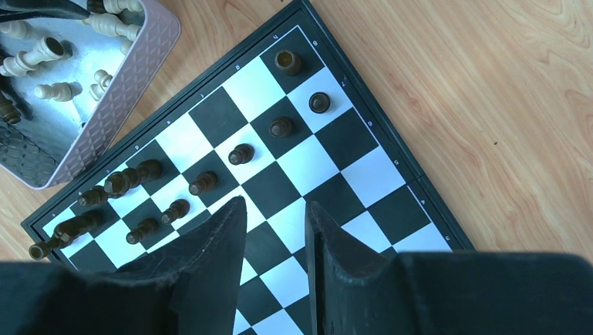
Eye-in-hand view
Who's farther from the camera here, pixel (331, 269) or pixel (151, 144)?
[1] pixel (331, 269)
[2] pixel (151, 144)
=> [2]
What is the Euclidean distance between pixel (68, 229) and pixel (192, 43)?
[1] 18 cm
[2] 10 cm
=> [1]
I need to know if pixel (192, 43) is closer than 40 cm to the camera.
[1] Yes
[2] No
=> [1]
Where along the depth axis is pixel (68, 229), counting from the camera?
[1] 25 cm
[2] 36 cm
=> [1]
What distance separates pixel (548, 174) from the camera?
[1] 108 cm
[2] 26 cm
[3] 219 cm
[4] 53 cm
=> [2]
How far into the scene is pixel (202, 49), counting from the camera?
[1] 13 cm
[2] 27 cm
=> [2]
